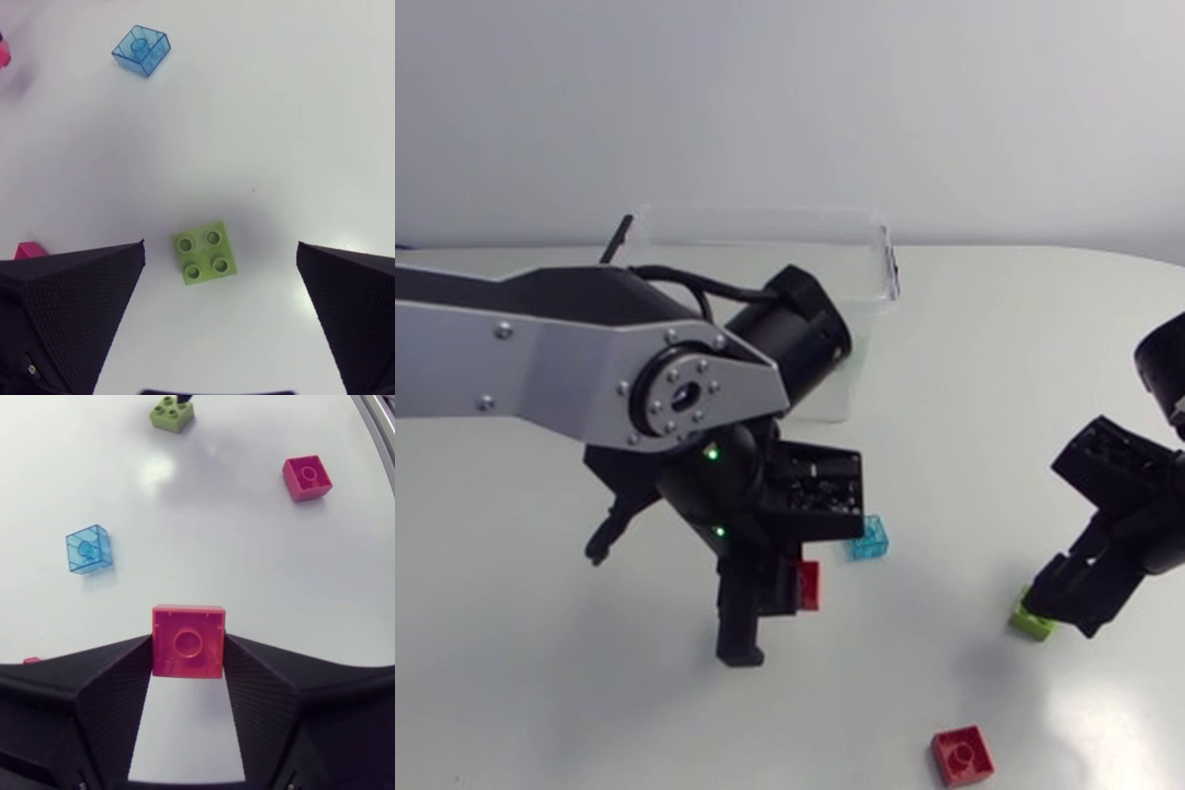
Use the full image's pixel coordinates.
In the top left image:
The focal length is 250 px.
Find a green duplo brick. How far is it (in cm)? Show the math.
Position in the image: (206, 255)
Endpoints: (196, 227), (211, 279)
Size in pixels = √((211 − 196)² + (279 − 227)²) = 54 px
Physical size ≈ 3.1 cm
Depth = focal length × physical size ÷ size in pixels = 250 × 3.1 ÷ 54 = 14.4 cm
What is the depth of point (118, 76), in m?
0.18
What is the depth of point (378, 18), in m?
0.18
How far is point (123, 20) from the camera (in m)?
0.19
